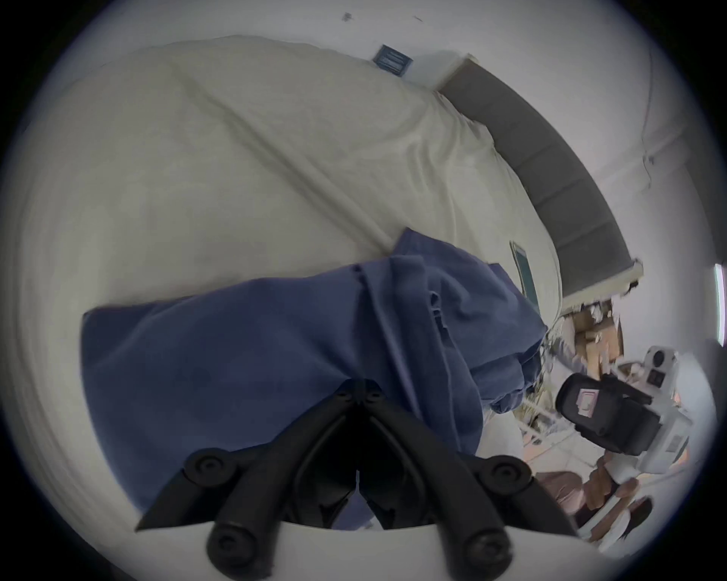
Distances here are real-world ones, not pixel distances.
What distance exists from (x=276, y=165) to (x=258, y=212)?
56 mm

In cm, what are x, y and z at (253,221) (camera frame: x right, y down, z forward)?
(-8.1, -5.1, 13.9)

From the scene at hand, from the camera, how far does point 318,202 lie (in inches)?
6.75

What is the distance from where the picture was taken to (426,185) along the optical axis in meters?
0.269

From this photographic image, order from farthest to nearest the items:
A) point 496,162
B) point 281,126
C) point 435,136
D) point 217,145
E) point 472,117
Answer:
point 472,117
point 496,162
point 435,136
point 281,126
point 217,145

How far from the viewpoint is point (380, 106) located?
0.312 meters

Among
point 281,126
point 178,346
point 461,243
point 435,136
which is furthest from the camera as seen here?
point 435,136

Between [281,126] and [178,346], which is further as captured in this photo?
[281,126]

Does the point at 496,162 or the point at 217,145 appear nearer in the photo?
the point at 217,145

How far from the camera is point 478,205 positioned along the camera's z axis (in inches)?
13.71

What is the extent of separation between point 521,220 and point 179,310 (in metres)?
0.674

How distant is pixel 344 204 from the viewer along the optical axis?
0.606 feet

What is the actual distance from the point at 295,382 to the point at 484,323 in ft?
0.476

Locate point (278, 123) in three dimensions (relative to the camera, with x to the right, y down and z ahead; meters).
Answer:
(-0.094, -0.184, 0.176)

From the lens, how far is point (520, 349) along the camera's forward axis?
0.500ft

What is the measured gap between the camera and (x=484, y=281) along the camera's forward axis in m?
0.182

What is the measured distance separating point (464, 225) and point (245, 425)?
33.1cm

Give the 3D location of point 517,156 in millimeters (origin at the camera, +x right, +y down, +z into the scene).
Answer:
(555, -491, 546)

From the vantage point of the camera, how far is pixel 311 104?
21.7cm

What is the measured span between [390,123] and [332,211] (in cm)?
25.8

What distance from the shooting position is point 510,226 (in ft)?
1.341

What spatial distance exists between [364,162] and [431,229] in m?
0.112

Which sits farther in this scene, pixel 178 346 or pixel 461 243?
pixel 461 243
